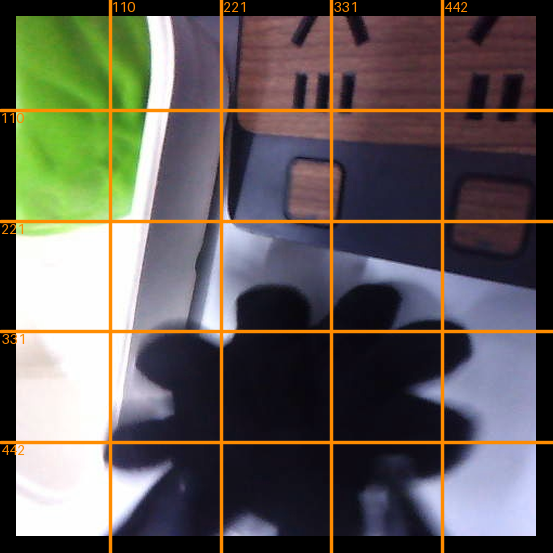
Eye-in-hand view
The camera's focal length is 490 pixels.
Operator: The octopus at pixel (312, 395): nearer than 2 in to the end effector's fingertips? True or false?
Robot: true
